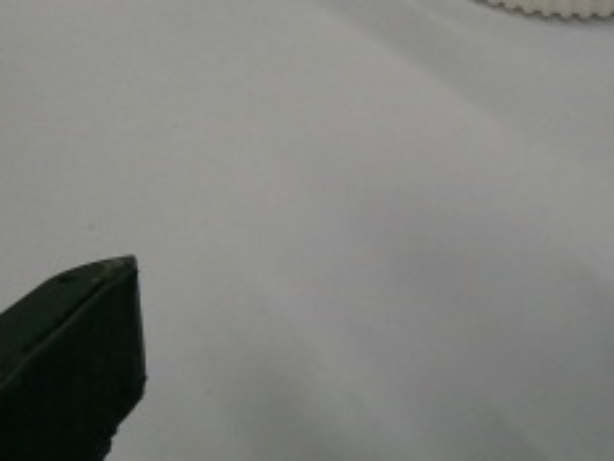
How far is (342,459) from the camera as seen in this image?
129 millimetres

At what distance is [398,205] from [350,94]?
5.5 cm

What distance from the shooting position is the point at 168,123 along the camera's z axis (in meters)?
0.213

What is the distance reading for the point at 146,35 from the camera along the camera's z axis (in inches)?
9.90

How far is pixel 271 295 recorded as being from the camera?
160mm

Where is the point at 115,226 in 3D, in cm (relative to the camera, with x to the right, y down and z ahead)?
(-6.0, -0.1, 18.6)

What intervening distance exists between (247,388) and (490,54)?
14.7 cm

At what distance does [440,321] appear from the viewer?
0.479 ft

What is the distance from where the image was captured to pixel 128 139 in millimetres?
211

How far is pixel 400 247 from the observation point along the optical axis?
0.532ft

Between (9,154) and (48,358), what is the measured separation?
0.172m

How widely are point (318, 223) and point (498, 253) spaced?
0.173 ft

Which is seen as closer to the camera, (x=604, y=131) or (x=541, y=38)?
(x=604, y=131)

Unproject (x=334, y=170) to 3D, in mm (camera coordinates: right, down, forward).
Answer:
(9, -19, 184)

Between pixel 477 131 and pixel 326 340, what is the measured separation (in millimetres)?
88

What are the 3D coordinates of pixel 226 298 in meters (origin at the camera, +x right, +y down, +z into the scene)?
(-0.022, 0.019, 0.162)

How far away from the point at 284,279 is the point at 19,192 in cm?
10.3

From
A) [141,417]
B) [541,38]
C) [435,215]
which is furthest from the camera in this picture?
[541,38]

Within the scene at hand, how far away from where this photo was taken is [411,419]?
0.132 meters

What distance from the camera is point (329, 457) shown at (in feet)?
0.427

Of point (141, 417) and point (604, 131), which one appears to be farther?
point (604, 131)

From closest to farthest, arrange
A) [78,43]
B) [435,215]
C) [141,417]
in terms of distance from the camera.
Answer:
[141,417] → [435,215] → [78,43]

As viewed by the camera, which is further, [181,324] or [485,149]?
[485,149]
